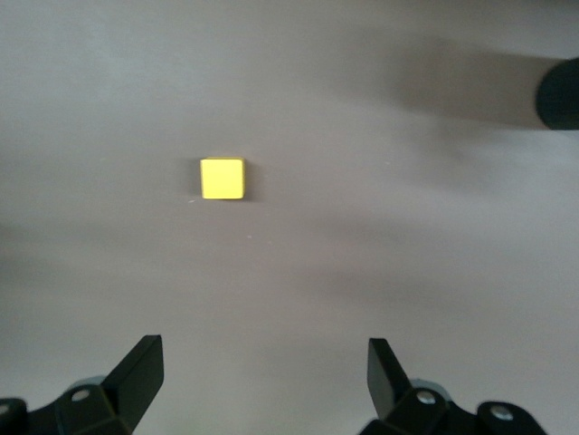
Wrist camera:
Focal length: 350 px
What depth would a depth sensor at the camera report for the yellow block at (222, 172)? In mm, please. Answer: ~437 mm
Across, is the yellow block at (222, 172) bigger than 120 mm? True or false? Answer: false
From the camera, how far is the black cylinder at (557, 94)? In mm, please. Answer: ~447 mm
